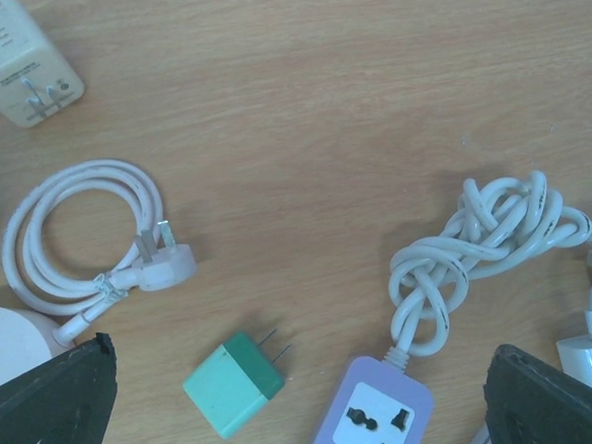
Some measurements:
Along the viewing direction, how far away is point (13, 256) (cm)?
26.7
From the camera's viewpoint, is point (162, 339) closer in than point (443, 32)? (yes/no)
yes
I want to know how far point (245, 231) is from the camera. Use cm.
27.2
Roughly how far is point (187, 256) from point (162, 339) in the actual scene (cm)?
5.7
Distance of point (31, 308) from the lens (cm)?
25.9
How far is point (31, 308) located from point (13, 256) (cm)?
3.9
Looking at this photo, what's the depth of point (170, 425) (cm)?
23.4
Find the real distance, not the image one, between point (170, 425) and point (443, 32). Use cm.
34.9
